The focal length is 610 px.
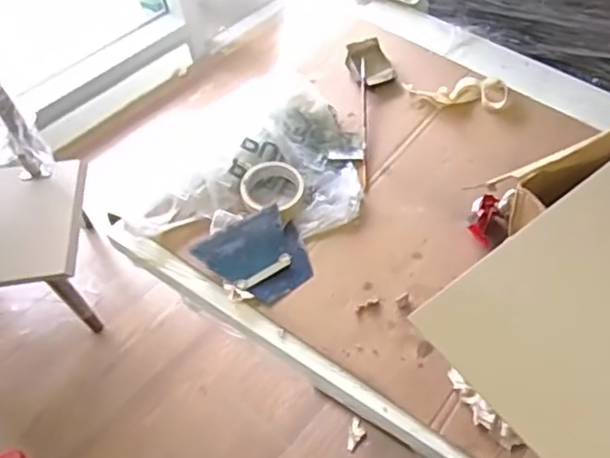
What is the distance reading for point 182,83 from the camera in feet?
7.690

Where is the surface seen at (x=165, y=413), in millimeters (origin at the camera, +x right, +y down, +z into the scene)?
(-335, 454, 1574)

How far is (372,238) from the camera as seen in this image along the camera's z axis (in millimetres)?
913

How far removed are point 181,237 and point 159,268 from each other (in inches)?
2.27

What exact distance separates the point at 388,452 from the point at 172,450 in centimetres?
51.0

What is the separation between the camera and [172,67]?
2.318m

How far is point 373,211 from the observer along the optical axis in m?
0.939

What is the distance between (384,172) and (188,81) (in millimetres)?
1557

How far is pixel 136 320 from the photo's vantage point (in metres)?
1.712

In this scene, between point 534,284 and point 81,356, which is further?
point 81,356

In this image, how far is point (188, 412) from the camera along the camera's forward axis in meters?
1.560

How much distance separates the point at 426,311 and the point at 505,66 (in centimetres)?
69.0

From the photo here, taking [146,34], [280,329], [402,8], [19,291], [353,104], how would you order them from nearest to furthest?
[280,329] < [353,104] < [402,8] < [19,291] < [146,34]

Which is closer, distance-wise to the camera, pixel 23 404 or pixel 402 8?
pixel 402 8

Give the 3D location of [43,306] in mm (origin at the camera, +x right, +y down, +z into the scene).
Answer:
(-648, 198, 1674)

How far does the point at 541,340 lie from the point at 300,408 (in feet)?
3.213

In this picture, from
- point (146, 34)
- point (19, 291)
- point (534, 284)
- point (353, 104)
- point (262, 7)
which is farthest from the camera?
point (262, 7)

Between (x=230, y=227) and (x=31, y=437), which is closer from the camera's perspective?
(x=230, y=227)

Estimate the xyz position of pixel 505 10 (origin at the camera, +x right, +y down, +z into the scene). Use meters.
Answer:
(0.392, -0.429, 1.143)

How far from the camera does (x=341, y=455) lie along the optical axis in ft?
4.764

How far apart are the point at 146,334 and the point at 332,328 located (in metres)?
0.977

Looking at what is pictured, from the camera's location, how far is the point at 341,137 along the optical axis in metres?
1.023

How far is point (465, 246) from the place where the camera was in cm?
89.1
